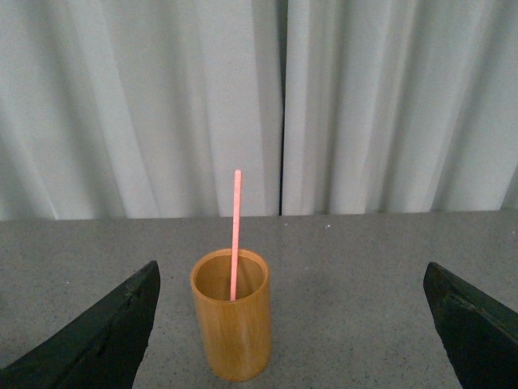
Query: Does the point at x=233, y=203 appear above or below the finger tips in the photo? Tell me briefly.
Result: In the photo, the point at x=233, y=203 is above the finger tips.
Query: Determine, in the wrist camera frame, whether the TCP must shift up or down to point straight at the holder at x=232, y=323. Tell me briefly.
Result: Down, as the camera sees it.
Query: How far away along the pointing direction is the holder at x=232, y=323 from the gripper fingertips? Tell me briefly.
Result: 13.3 cm more.
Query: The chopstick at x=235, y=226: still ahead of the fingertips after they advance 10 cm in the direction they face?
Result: Yes
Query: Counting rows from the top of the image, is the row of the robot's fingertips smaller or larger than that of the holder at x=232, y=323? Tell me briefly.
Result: The row number is smaller for the robot's fingertips.
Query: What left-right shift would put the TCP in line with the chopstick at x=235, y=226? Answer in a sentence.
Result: It's 3.5 cm left.
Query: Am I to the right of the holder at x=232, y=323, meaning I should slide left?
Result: Yes
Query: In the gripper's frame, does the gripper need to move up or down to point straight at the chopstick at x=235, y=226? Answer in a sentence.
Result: The gripper should go down.
